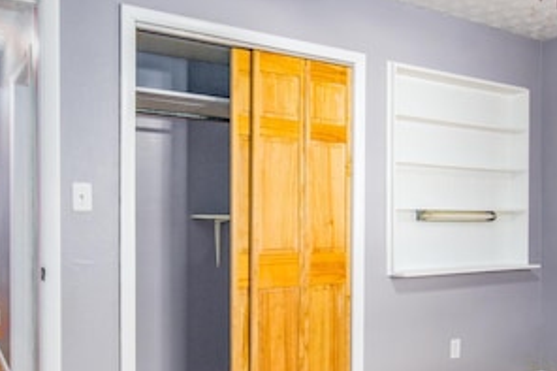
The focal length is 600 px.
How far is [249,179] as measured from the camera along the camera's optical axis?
11.0 ft

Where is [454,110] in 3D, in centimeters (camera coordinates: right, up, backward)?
(129, 54, -432)

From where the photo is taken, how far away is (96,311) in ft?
9.46

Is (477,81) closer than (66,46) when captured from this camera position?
No

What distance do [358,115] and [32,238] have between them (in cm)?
210

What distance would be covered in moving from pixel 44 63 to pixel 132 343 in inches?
53.6

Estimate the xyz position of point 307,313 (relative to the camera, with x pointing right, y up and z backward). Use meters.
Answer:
(0.18, -0.76, -3.46)

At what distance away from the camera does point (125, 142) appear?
3.01 meters

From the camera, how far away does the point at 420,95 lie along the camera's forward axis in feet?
13.8

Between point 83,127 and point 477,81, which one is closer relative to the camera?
point 83,127

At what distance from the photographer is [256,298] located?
3317mm

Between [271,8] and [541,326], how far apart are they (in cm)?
311

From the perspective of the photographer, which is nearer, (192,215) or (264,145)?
(264,145)

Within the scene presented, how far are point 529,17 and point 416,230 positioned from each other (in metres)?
1.65

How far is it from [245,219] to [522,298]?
94.2 inches

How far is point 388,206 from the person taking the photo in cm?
378

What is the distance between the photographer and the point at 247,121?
338 centimetres

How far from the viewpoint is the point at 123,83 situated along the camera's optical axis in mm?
3016

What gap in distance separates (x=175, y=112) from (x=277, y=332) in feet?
5.21

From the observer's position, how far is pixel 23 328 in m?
4.41

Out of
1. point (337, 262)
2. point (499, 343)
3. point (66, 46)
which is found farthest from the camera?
point (499, 343)

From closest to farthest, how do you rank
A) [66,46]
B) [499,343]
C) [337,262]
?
[66,46], [337,262], [499,343]

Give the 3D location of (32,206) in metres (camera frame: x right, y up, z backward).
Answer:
(-1.47, -0.14, -3.78)
